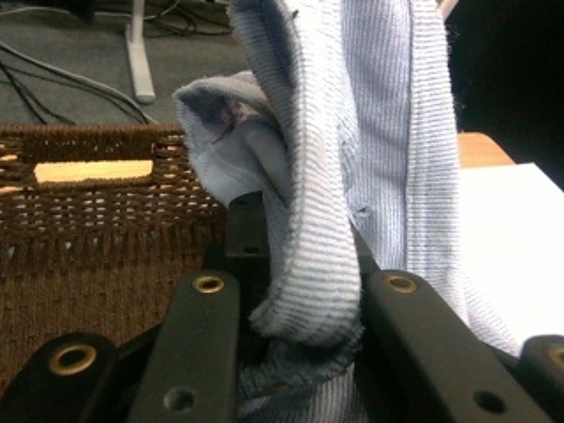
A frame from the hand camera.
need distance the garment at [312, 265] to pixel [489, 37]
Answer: The Euclidean distance from the garment at [312, 265] to pixel [489, 37] measures 162 cm.
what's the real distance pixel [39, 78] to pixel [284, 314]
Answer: The straight-line distance between pixel [39, 78] and pixel [284, 314] is 156 cm.
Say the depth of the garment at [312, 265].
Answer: The garment at [312, 265] is at a depth of 7 cm.
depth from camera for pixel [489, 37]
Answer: The distance between the lens and pixel [489, 37] is 140 cm.
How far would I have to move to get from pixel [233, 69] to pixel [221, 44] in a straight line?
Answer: Pixel [233, 69] and pixel [221, 44] sit about 20 cm from each other.
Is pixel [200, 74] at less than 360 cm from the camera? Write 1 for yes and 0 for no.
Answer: 1
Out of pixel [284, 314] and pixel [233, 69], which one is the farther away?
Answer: In terms of distance to the camera, between pixel [284, 314] and pixel [233, 69] the larger belongs to pixel [233, 69].
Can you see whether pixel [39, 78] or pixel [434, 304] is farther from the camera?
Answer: In this photo, of pixel [39, 78] and pixel [434, 304], the more distant one is pixel [39, 78].
